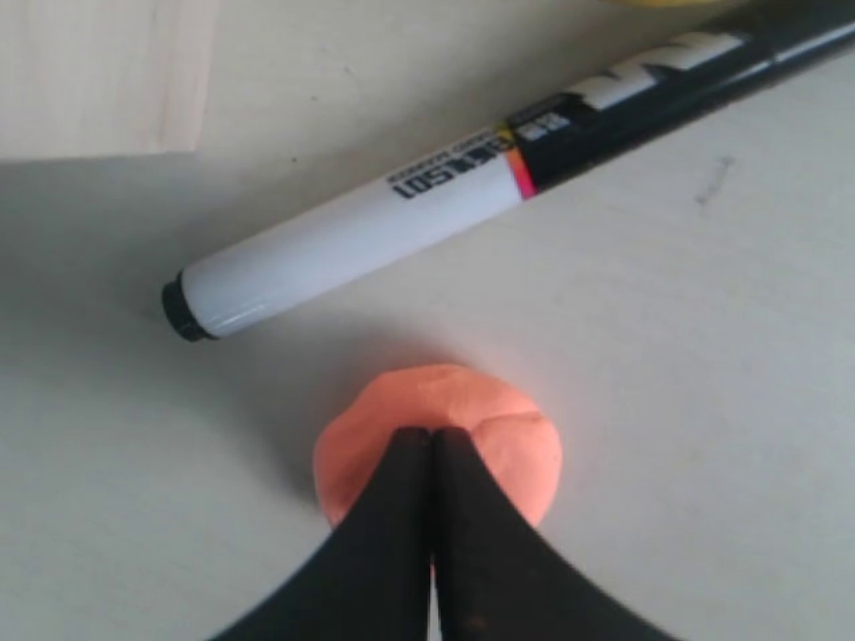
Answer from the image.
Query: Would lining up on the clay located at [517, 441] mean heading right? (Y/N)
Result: Y.
